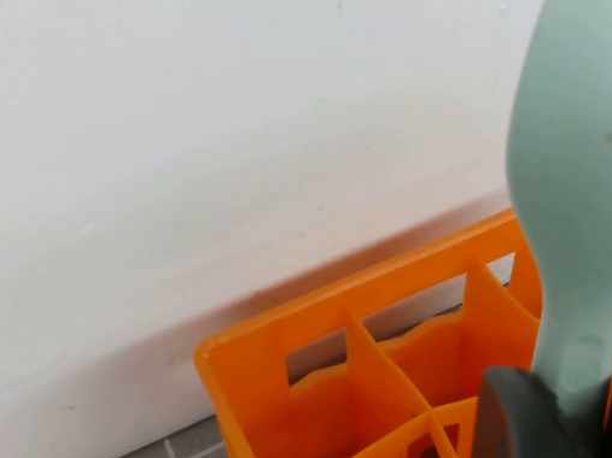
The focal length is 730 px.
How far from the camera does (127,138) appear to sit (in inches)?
11.60

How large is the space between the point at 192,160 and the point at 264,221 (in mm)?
58

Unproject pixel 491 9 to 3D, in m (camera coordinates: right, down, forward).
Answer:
(0.085, -0.101, 0.339)

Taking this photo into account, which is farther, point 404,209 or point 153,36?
point 404,209

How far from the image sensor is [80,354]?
36.4cm

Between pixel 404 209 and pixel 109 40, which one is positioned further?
pixel 404 209

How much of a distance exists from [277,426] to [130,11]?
19.4 centimetres

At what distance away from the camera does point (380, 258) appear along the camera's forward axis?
418mm

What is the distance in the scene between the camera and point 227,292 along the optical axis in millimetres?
381

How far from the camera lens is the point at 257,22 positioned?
0.29 m

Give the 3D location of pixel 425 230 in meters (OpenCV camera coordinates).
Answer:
(0.069, 0.001, 0.421)

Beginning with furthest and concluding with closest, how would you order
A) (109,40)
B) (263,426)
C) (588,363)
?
(263,426) > (109,40) > (588,363)

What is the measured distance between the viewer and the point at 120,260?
335mm

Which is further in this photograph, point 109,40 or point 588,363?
point 109,40

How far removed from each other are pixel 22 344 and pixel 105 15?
0.17m

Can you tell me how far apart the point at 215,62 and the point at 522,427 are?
0.23m

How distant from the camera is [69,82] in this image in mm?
269

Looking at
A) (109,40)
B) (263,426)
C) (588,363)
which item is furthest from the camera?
(263,426)

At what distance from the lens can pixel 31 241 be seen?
1.007ft

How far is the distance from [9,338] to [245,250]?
0.388 ft

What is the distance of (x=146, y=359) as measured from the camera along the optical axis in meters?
0.39

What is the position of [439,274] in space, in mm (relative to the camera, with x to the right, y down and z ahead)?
(65, 22, 356)

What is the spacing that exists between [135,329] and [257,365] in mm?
86
